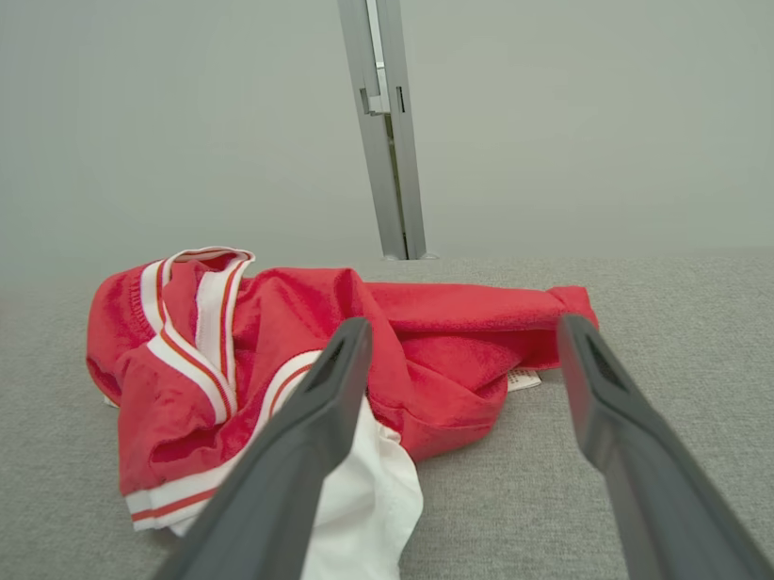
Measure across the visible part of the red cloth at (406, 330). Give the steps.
Physical span ≈ 26.2 cm
Opposite edges: (113, 401), (581, 288)
Apparent span = √((581 − 113)² + (401 − 288)²) = 481 px
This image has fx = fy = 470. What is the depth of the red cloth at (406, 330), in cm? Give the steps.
Distance from the camera = focal length × physical span ÷ apparent span = 470 × 26.2 ÷ 481 = 25.6 cm
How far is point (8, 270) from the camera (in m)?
0.884
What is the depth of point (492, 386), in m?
0.266
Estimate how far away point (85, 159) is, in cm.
76.4
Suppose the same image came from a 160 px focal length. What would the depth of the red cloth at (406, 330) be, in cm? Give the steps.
Distance from the camera = focal length × physical span ÷ apparent span = 160 × 26.2 ÷ 481 = 8.7 cm
